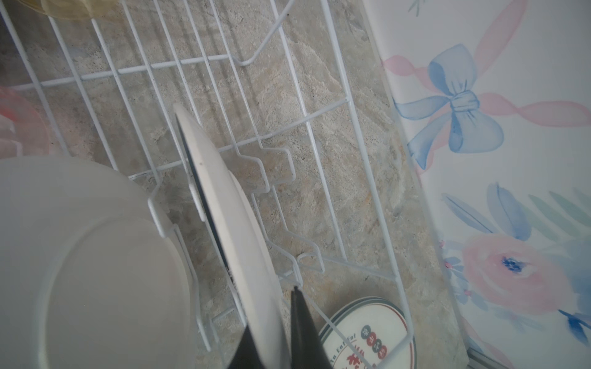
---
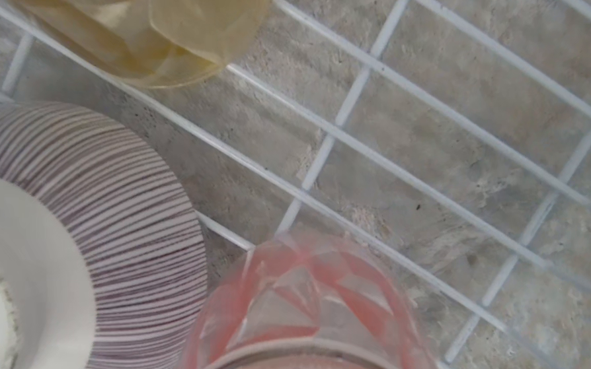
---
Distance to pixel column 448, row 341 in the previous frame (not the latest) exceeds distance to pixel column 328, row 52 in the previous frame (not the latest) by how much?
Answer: 4.2 in.
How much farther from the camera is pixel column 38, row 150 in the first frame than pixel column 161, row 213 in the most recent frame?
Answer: 1.0 in.
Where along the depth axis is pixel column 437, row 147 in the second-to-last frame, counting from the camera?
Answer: 13.3 in.
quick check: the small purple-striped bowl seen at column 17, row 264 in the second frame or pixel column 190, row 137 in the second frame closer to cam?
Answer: The small purple-striped bowl seen at column 17, row 264 in the second frame.
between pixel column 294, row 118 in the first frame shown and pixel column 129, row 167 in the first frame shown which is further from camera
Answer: Pixel column 294, row 118 in the first frame shown.
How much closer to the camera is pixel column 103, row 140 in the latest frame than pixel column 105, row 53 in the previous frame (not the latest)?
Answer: 1.6 in.
